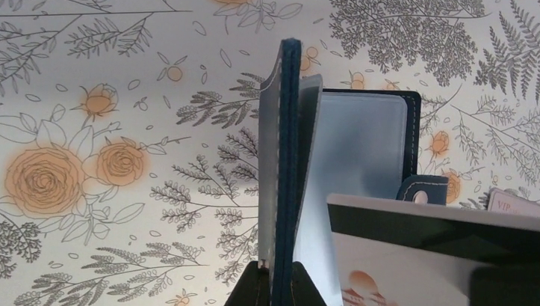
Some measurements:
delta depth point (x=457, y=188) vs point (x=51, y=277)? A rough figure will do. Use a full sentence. Along the optical axis, point (x=457, y=188) is offset behind point (x=51, y=277) by 93 millimeters.
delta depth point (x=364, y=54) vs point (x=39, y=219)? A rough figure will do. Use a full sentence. Along the optical axis, point (x=364, y=54) is offset behind point (x=39, y=219) by 64 millimeters.
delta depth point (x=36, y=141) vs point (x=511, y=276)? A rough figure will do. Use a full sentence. Along the optical axis, point (x=36, y=141) is offset behind point (x=511, y=276) by 98 millimeters.
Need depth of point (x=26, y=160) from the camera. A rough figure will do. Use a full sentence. From the viewpoint of this photo, point (x=26, y=160) is 182 millimeters away.
